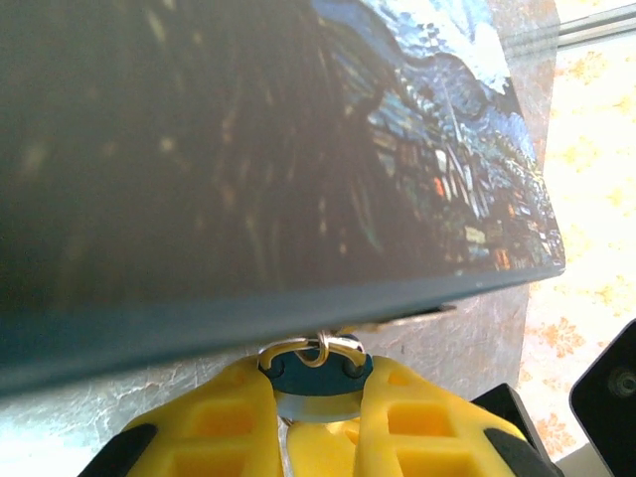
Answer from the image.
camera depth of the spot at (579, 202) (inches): 23.5
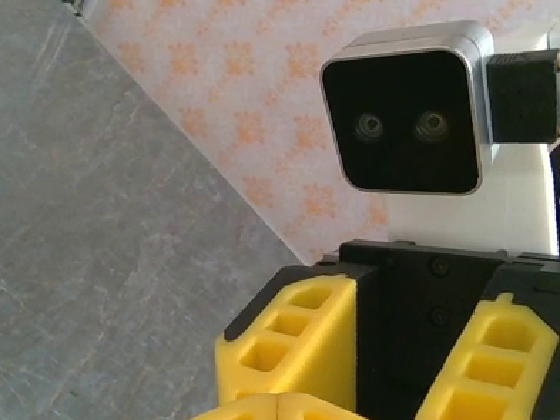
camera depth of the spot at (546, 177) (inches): 5.9
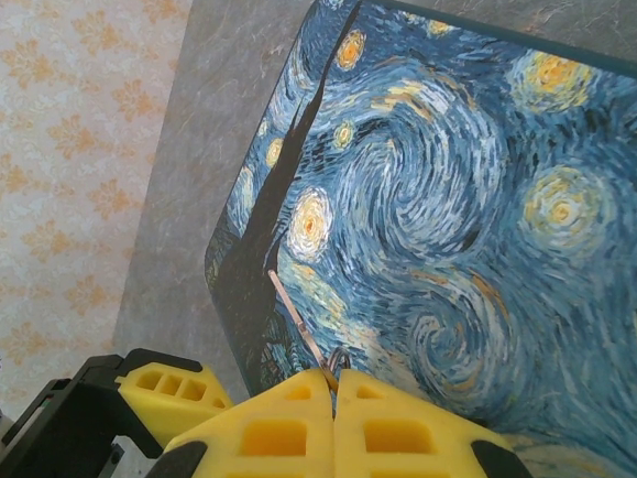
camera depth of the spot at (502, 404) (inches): 3.1
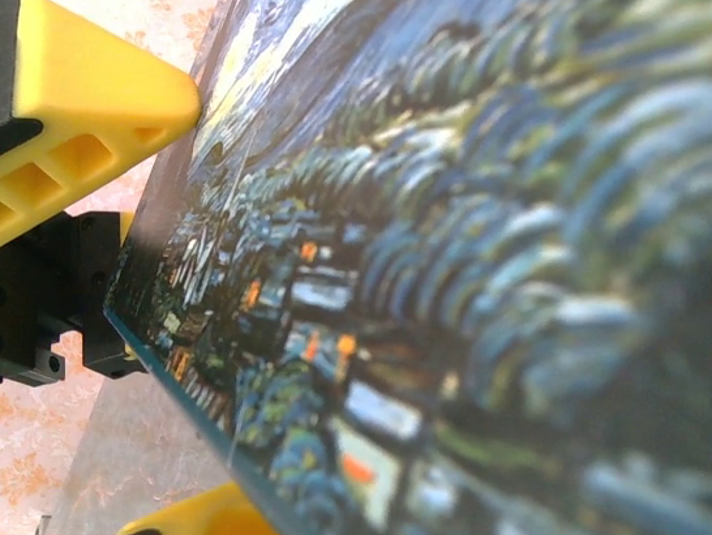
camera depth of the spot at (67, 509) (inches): 18.4
